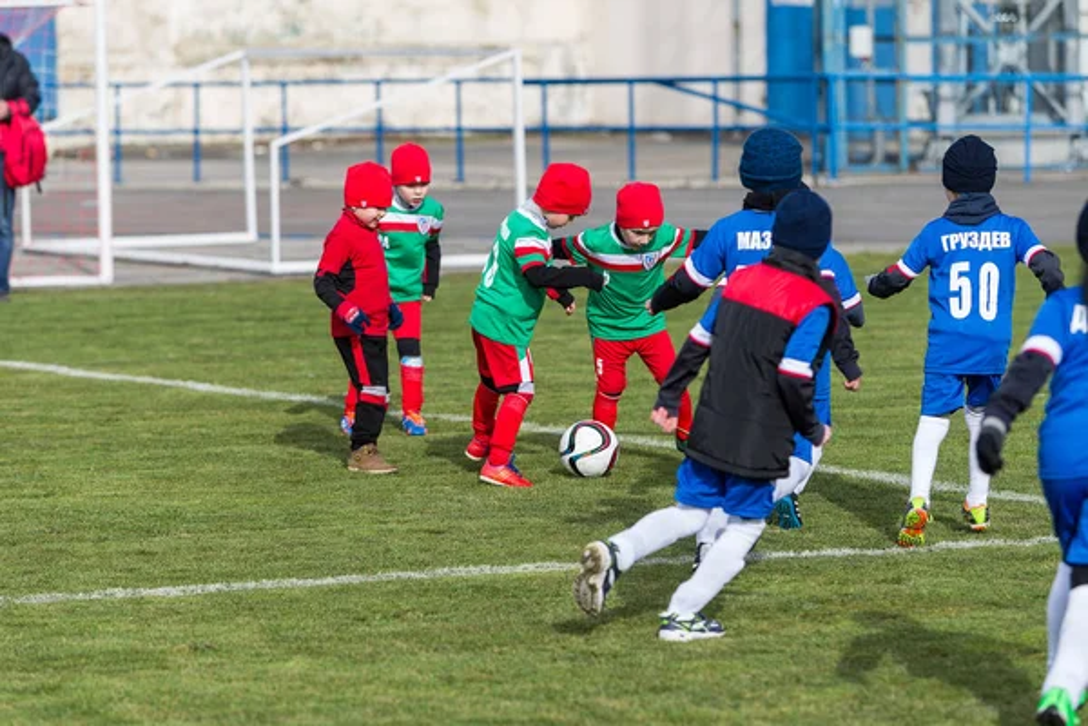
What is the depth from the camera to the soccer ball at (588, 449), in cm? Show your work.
Opposite edges: (558, 449), (618, 449)
Real size across the view: about 26.9 cm
Size in the image = 618 - 558 = 60 px
Focal length: about 4260 px
Depth = focal length * real size / size in the image = 4260 * 26.9 / 60 = 1909.9 cm
